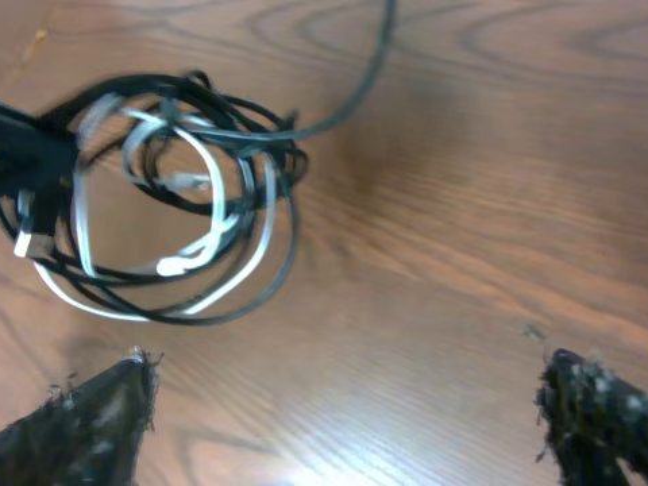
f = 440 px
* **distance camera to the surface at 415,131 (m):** 0.415
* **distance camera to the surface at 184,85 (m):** 0.218
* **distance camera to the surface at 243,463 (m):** 0.383
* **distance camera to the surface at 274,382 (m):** 0.395
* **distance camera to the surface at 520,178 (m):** 0.358
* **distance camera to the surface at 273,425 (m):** 0.382
